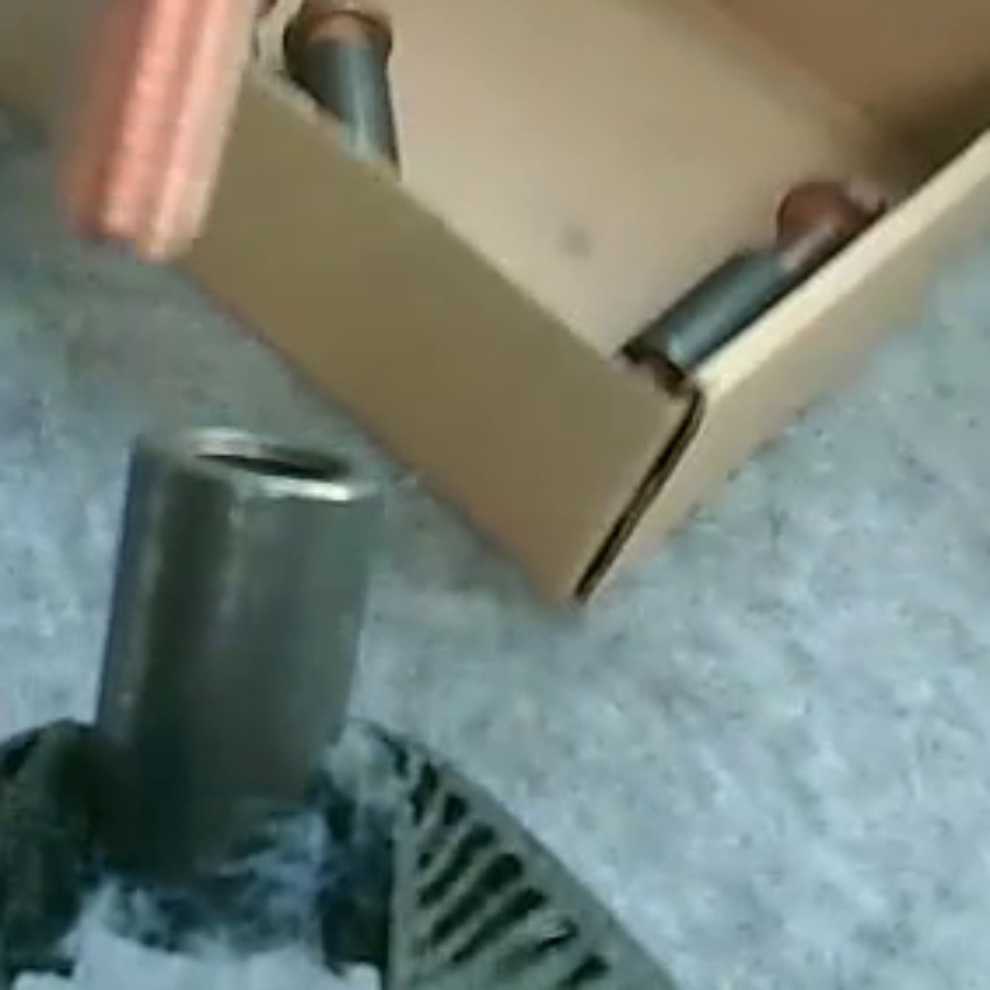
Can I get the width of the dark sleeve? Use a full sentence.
The real width of the dark sleeve is roughly 0.7 inches.

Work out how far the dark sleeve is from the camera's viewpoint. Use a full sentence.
The dark sleeve lies at roughly 4.0 inches from the camera.

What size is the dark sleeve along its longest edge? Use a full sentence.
Lengthwise, the dark sleeve comes in at around 1.1 inches.

